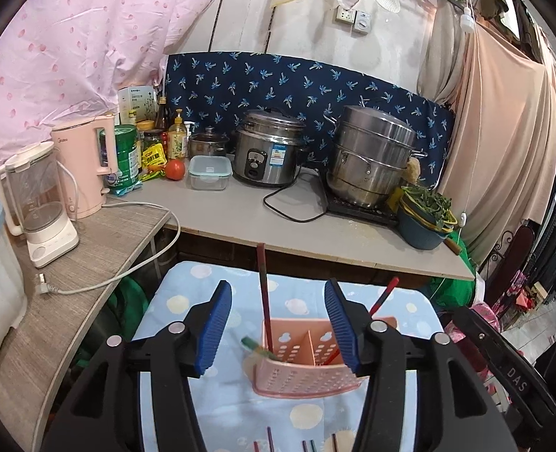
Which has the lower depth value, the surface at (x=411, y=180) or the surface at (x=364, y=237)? the surface at (x=364, y=237)
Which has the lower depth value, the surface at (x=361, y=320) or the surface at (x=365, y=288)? the surface at (x=361, y=320)
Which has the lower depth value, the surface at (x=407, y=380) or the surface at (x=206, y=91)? the surface at (x=407, y=380)
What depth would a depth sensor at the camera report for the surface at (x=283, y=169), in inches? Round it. 31in
